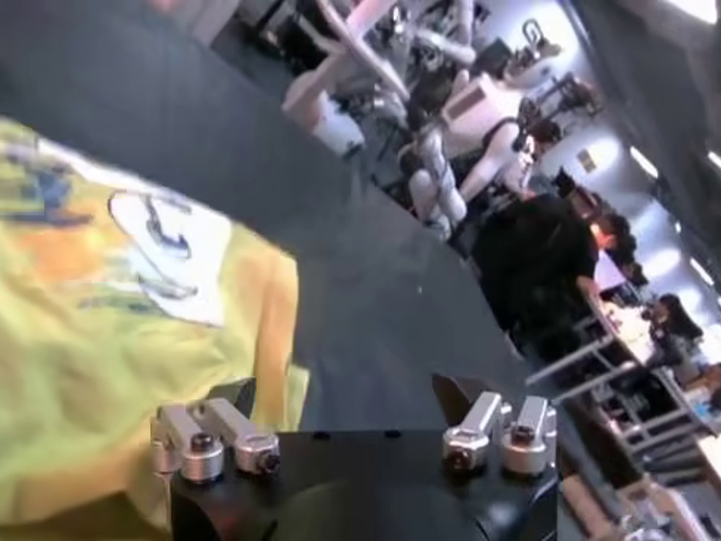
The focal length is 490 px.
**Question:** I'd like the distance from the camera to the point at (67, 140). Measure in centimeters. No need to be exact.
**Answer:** 27 cm

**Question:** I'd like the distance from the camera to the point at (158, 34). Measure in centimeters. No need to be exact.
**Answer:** 44 cm

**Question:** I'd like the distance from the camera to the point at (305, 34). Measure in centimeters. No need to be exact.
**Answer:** 357 cm

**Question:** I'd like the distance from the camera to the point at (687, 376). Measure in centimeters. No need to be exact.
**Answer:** 398 cm

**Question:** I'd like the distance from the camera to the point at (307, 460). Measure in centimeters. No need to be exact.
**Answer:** 15 cm

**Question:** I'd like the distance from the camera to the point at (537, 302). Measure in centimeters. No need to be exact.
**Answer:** 354 cm

